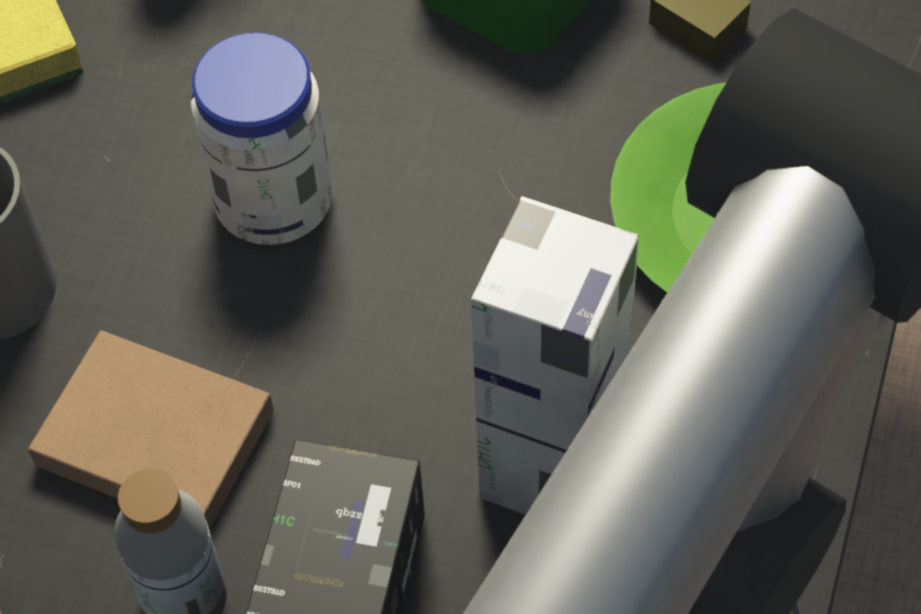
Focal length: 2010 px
Q: What distance separates the box at pixel <151, 423> from the camera?
1. 1139 mm
2. 9138 mm
3. 2280 mm
4. 4564 mm
A: 1
Q: Tell me how far into the scene the jar at pixel <262, 138> sits, measured from the camera.
1. 1136 mm
2. 1927 mm
A: 1
Q: What's the range from the camera to the bottle at pixel <167, 547>?
1. 1012 mm
2. 616 mm
3. 1662 mm
A: 1
